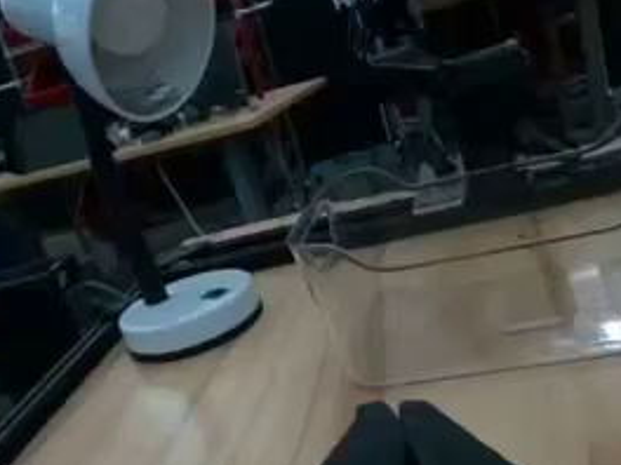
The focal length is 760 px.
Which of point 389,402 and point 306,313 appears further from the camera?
point 306,313

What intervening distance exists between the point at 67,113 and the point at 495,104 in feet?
8.499

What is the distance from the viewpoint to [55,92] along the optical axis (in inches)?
158.33

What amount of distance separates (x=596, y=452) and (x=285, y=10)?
3612 millimetres

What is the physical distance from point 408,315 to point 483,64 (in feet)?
0.987

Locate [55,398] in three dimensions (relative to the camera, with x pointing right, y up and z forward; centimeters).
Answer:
(-20.8, -13.5, 61.0)

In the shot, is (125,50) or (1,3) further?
(1,3)

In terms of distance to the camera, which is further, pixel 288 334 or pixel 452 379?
pixel 288 334

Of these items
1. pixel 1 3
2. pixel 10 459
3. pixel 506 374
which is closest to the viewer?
pixel 506 374

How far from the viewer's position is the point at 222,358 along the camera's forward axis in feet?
1.976

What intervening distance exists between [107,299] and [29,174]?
2.569 metres

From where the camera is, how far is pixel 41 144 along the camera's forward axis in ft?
10.195

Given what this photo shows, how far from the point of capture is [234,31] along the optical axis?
141.74 inches

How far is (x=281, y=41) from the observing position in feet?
12.457

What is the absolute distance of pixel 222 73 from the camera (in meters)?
3.427

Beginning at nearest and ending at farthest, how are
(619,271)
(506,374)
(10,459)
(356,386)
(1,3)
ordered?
(619,271) → (506,374) → (356,386) → (10,459) → (1,3)

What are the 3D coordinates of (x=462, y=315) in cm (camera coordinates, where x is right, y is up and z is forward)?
(9.1, -5.0, 45.3)

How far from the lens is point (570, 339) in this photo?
17.64 inches

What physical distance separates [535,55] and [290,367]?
1.189 ft

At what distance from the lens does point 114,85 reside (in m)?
0.564

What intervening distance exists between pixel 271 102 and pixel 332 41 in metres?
0.913

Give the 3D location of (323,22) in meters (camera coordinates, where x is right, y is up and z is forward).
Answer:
(0.062, 0.998, 3.759)

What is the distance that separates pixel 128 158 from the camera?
9.334 feet
